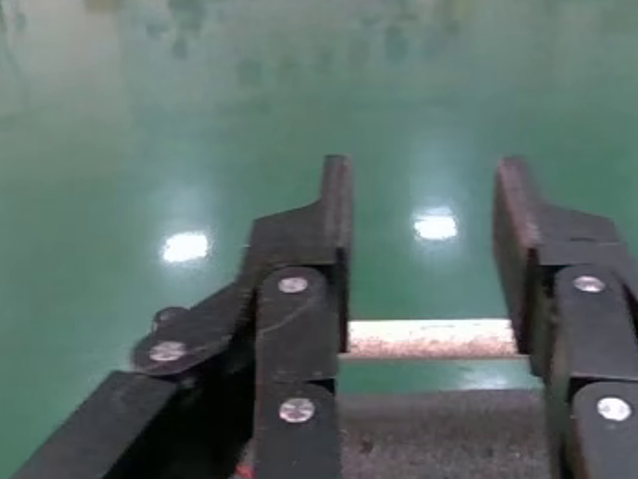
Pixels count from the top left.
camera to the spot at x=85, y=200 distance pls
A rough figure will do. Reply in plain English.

The depth at the spot at x=85, y=200 is 2.6 meters.

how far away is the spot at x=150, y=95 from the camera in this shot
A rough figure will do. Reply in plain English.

The spot at x=150, y=95 appears at a camera distance of 3.3 meters.

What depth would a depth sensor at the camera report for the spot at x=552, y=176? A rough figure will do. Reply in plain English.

The depth of the spot at x=552, y=176 is 2.6 meters.

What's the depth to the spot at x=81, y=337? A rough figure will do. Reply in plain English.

The camera is separated from the spot at x=81, y=337 by 2.0 meters.

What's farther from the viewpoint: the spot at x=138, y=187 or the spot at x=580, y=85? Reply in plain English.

Of the spot at x=138, y=187 and the spot at x=580, y=85, the more remote from the camera is the spot at x=580, y=85.

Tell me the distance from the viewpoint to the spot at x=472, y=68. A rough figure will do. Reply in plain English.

The depth at the spot at x=472, y=68 is 3.4 meters.

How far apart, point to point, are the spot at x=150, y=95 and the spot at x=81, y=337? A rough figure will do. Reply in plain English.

Between the spot at x=150, y=95 and the spot at x=81, y=337, the distance is 1.5 meters.

